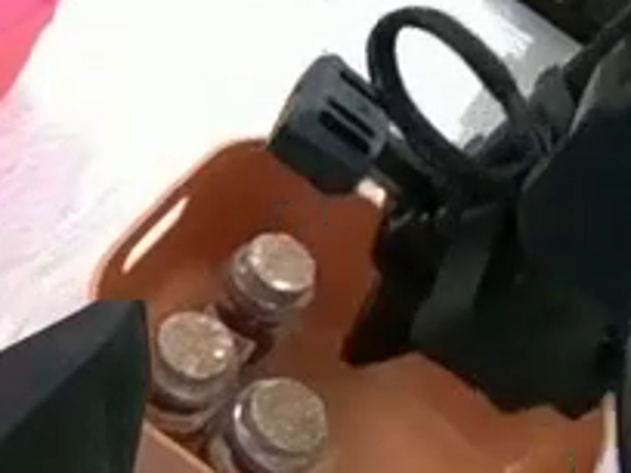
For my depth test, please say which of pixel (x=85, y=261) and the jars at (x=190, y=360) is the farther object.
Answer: Pixel (x=85, y=261).
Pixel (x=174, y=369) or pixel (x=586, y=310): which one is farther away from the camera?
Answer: Pixel (x=174, y=369).
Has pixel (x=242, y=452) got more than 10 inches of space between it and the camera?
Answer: Yes.
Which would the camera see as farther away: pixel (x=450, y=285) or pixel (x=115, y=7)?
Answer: Pixel (x=115, y=7).
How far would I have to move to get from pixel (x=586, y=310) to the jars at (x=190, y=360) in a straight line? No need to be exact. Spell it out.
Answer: Six inches.
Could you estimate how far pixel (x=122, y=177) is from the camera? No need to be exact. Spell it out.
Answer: Twenty inches.
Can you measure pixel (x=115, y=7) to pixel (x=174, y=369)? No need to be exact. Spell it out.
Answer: Eleven inches.
